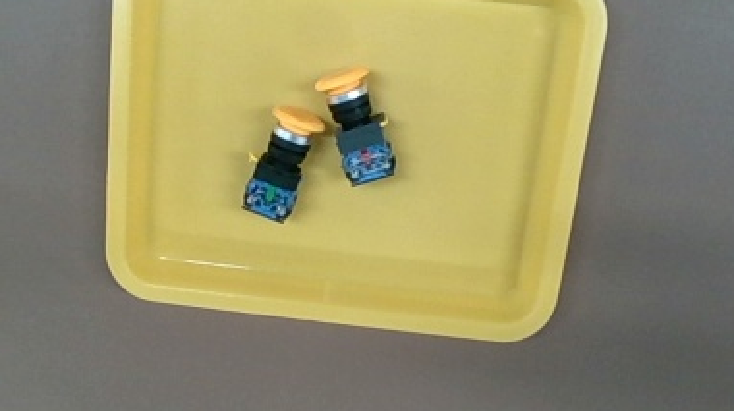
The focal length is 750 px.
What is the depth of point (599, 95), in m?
0.527
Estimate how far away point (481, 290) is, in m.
0.569
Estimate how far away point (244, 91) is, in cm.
55.0
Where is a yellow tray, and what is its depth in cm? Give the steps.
Location: (481, 53)
Edge pixels: (110, 112), (581, 160)
Size in the image = √((581 - 110)² + (160 - 112)²) = 473 px
Real size ≈ 33.0 cm
Distance = focal length × real size / size in the image = 750 × 33.0 / 473 = 52.3 cm
